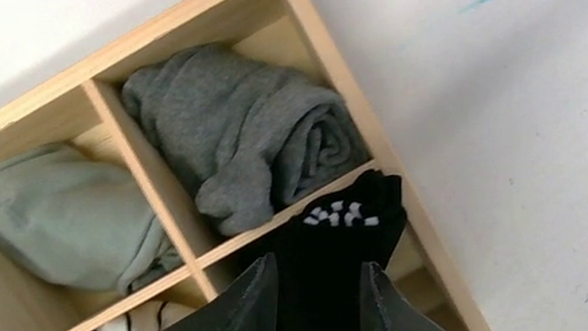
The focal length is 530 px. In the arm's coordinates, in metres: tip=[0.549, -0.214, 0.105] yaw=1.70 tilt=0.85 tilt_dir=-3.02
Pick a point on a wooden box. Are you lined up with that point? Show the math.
Wooden box: pixel (259, 11)
Going straight down, the gripper lands at: (322, 259)
Offset right in the picture: about -0.025 m
Offset up in the picture: about 0.092 m
Picture right, in the arm's axes = (cos(yaw), sin(yaw)) = (cos(1.70), sin(1.70)) = (-0.129, 0.992)
Picture up, in the arm's axes = (-sin(yaw), cos(yaw)) = (-0.992, -0.129)
Move = offset right * picture right + offset up * picture up = -0.025 * (-0.129, 0.992) + 0.092 * (-0.992, -0.129) = (-0.088, -0.037) m
New position = tip + move = (0.549, -0.214) + (-0.088, -0.037) = (0.461, -0.251) m
Length of the move = sqrt((-0.088)^2 + (-0.037)^2) = 0.095 m
Lined up (within 0.02 m)? 0.095 >= 0.02, so no
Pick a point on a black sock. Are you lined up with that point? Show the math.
Black sock: pixel (351, 226)
Going straight down, the gripper lands at: (322, 259)
Offset right in the picture: about 0.011 m
Offset up in the picture: about 0.012 m
Picture right, in the arm's axes = (cos(yaw), sin(yaw)) = (cos(1.70), sin(1.70)) = (-0.129, 0.992)
Picture up, in the arm's axes = (-sin(yaw), cos(yaw)) = (-0.992, -0.129)
Move = offset right * picture right + offset up * picture up = 0.011 * (-0.129, 0.992) + 0.012 * (-0.992, -0.129) = (-0.013, 0.009) m
New position = tip + move = (0.549, -0.214) + (-0.013, 0.009) = (0.536, -0.205) m
Length of the move = sqrt((-0.013)^2 + 0.009^2) = 0.016 m
Lined up (within 0.02 m)? 0.016 < 0.02, so yes
